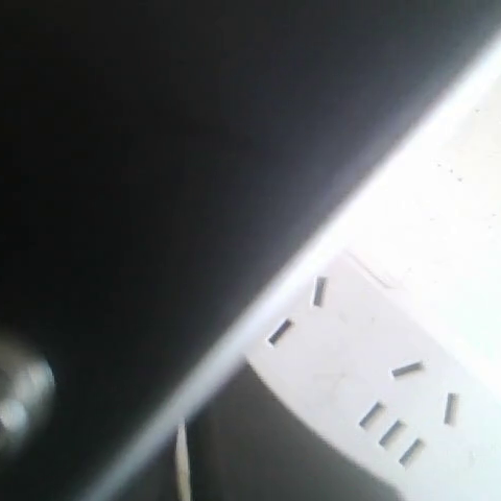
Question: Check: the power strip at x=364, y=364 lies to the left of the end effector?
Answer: No

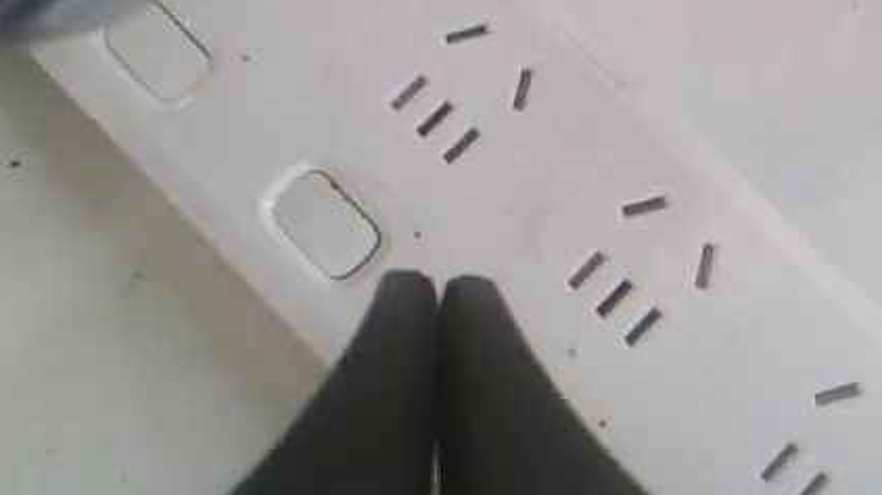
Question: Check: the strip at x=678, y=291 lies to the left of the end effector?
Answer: No

